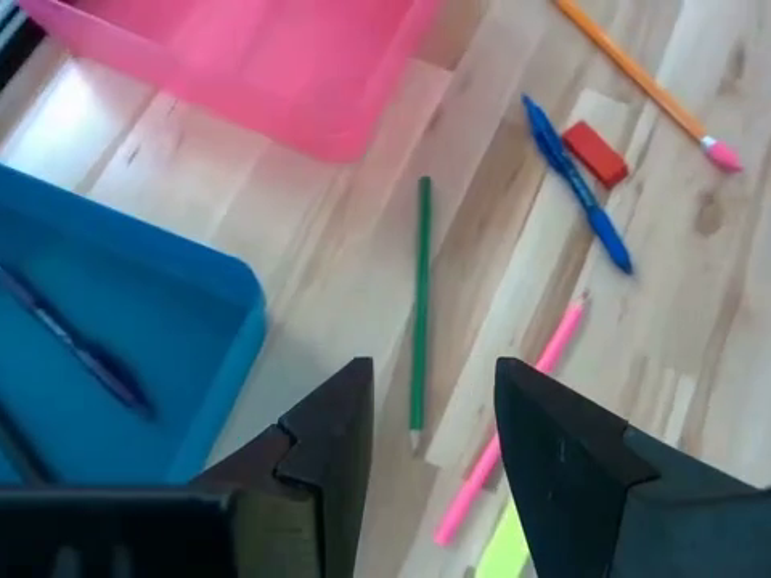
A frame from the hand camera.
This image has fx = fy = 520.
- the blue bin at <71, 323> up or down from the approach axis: Down
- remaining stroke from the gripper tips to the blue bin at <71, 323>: 19 centimeters
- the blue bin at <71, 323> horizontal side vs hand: Left
